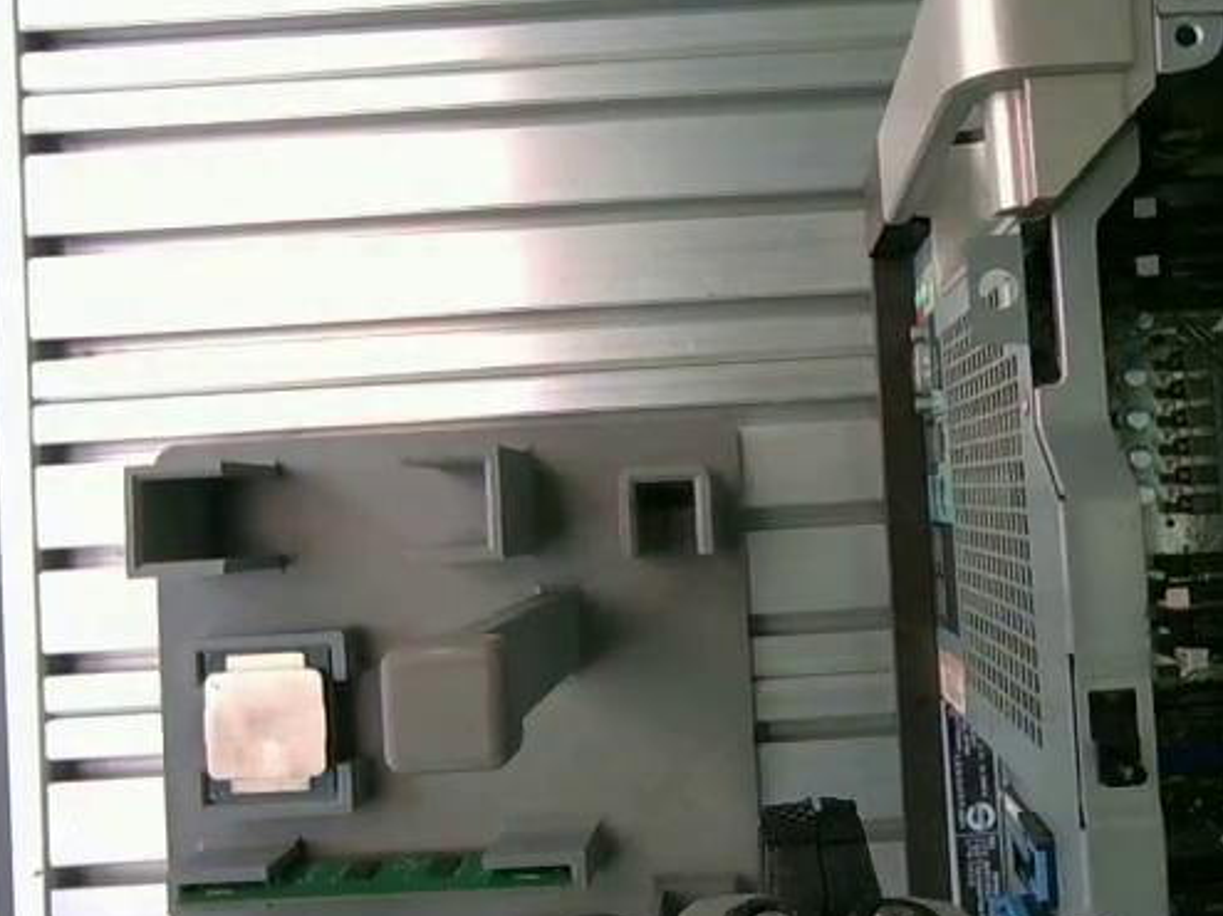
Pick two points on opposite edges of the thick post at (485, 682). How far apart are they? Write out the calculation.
True size ≈ 3.0 cm
Opposite edges: (466, 634), (514, 754)
Apparent size = √((514 − 466)² + (754 − 634)²) = 129 px
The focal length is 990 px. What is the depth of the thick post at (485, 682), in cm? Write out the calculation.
Depth = focal length × true size ÷ apparent size = 990 × 3.0 ÷ 129 = 23.0 cm
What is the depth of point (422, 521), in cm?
36.3
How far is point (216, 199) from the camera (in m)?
0.373
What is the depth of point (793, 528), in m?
0.370
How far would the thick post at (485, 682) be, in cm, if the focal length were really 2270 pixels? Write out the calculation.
Depth = focal length × true size ÷ apparent size = 2270 × 3.0 ÷ 129 = 52.8 cm
